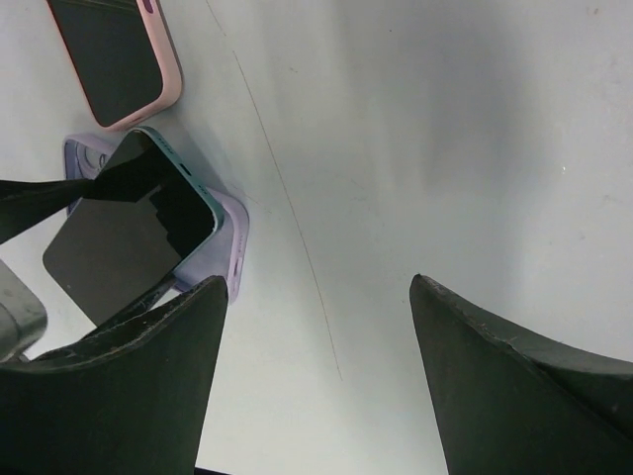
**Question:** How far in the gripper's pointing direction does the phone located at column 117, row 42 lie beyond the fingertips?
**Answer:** 0.136m

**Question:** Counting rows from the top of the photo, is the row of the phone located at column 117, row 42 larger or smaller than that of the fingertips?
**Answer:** smaller

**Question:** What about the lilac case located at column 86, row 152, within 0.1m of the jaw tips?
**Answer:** no

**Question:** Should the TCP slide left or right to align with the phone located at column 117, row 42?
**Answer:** left

